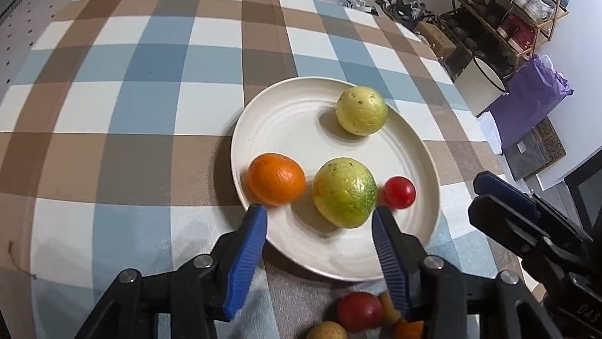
**Question:** Does the yellow fruit at <362, 110> measure under 3.7 inches across?
A. No B. Yes
**Answer:** B

**Question:** Looking at this image, is the orange at <407, 334> placed to the right or the left of the cream plate at <293, 130>?
A. left B. right
**Answer:** B

**Question:** If the robot picked up the small red tomato at <398, 192> and carried it over to the orange at <407, 334>, would it move up or down in the image?
A. down B. up
**Answer:** A

**Question:** Keeping the camera still, which direction would the small red tomato at <398, 192> have to move to be centred left-to-right in the image? Choose left or right.
A. right B. left
**Answer:** B

**Question:** Does moving the cream plate at <293, 130> to where the orange at <407, 334> is mean moving it farther from the camera or closer to the camera?
A. farther B. closer
**Answer:** B

**Question:** Considering only the image's vertical axis, to reach the yellow fruit at <362, 110>, which way does the small red tomato at <398, 192> need to move?
A. down B. up
**Answer:** B

**Question:** Does the yellow fruit at <362, 110> have to move farther from or closer to the camera to get to the orange at <407, 334>?
A. closer B. farther
**Answer:** A

**Question:** With respect to the green-yellow fruit at <344, 192>, does the cream plate at <293, 130> appear down or up in the frame?
A. down B. up
**Answer:** B

